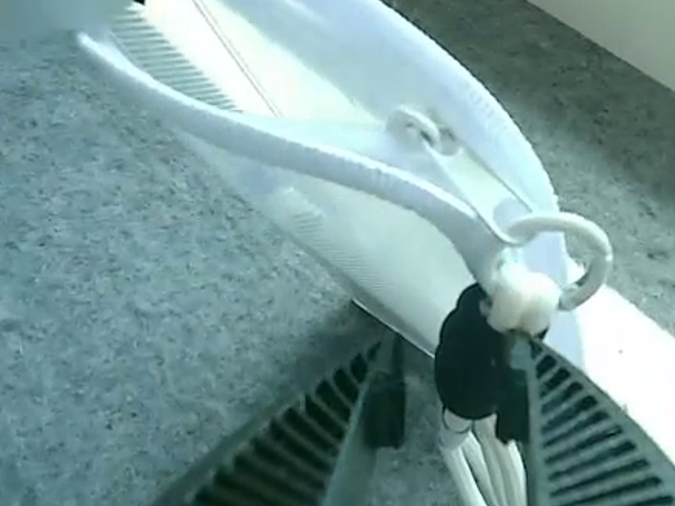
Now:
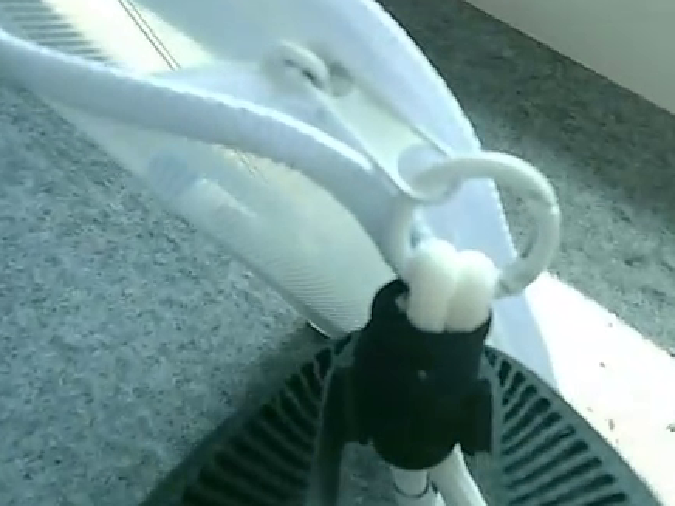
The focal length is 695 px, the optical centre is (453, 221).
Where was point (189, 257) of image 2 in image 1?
[246, 235]
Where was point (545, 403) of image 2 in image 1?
on the gripper
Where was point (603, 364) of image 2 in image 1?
[621, 351]
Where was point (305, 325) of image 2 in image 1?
[350, 302]
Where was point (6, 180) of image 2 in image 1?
[82, 155]
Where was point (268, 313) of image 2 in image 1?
[316, 290]
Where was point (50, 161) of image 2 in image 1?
[120, 139]
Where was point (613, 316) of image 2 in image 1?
[633, 306]
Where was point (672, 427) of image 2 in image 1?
out of view
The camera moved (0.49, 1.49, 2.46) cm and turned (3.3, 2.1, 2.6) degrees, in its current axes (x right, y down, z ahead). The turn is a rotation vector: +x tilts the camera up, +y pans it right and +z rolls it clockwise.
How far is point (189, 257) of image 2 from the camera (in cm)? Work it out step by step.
Same point in image 1: (246, 235)
Lens distortion: small
Without the rotation = (246, 235) rotated by (-3.3, -2.1, -2.6) degrees = (219, 286)
Parallax in x = 219 − 189 = 30 px
Pixels from centre = 219 − 453 = -234 px
Depth = (focal length × move right − pixels from centre × move ahead) ÷ parallax = (695 × 0.49 − (-234) × 2.46) ÷ 30 = (340.55 − (-575.64)) ÷ 30 = 916.19 ÷ 30 = 30.5 cm
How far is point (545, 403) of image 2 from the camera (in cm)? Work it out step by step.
Same point in image 1: it moves with the camera, so can't triangulate
Depth by eye ≈ 10.8 cm
